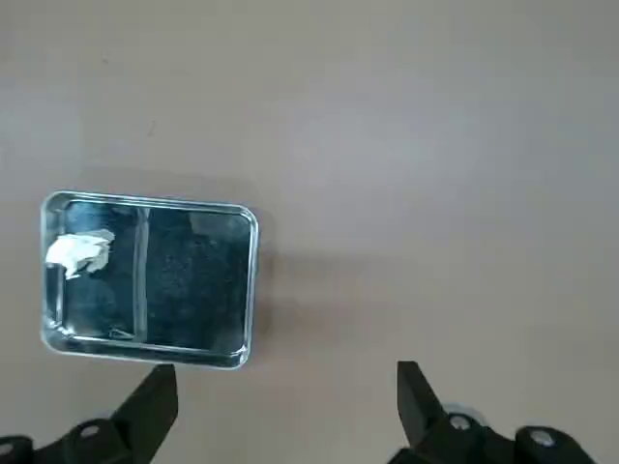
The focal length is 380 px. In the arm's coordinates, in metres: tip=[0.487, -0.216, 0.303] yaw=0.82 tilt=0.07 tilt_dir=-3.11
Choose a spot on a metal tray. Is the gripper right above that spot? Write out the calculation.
Metal tray: at (170, 299)
Where the gripper would land: (316, 261)
Offset right in the picture ≈ -0.183 m
Offset up in the picture ≈ -0.046 m
Picture right, in the arm's axes = (cos(yaw), sin(yaw)) = (cos(0.82), sin(0.82)) = (0.682, 0.731)
Picture up, in the arm's axes = (-sin(yaw), cos(yaw)) = (-0.731, 0.682)
Move = offset right * picture right + offset up * picture up = -0.183 * (0.682, 0.731) + (-0.046) * (-0.731, 0.682) = (-0.091, -0.165) m
New position = tip + move = (0.487, -0.216) + (-0.091, -0.165) = (0.396, -0.381) m
Distance to move = sqrt((-0.091)^2 + (-0.165)^2) = 0.188 m
Lined up (within 0.02 m)? 0.188 >= 0.02, so no
